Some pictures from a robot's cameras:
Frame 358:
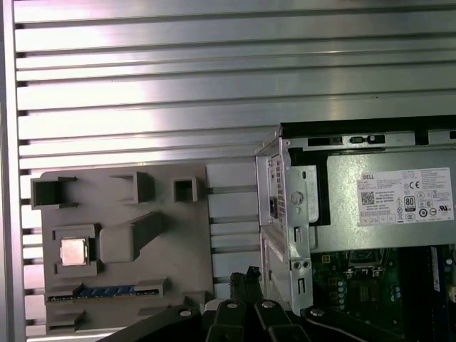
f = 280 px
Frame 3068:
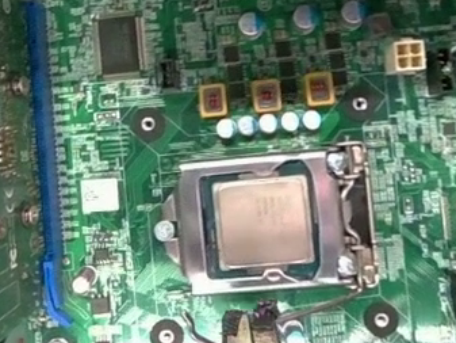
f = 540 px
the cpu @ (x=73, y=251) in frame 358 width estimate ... 34mm
